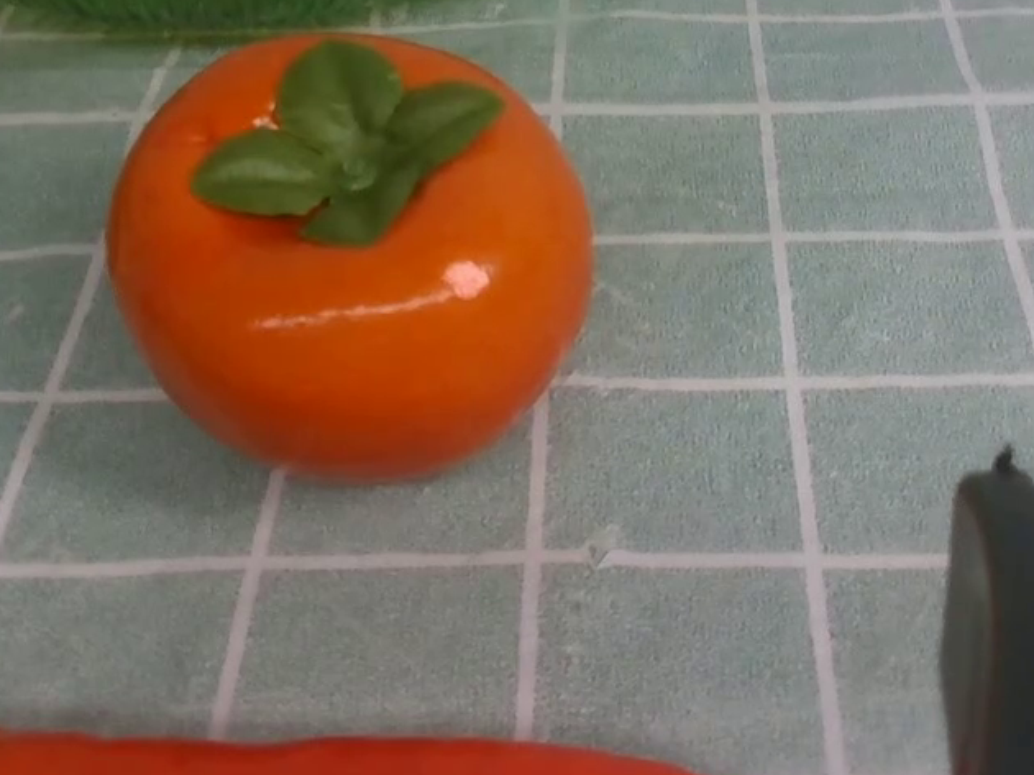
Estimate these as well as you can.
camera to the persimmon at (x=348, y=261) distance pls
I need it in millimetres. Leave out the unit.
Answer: 241
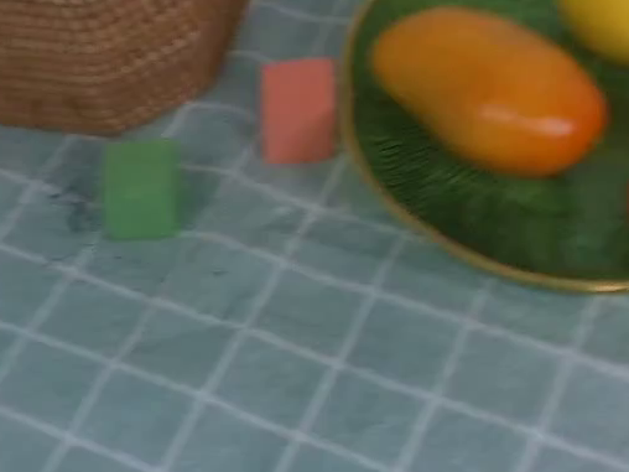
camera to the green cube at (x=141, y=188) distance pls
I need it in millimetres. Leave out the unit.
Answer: 556
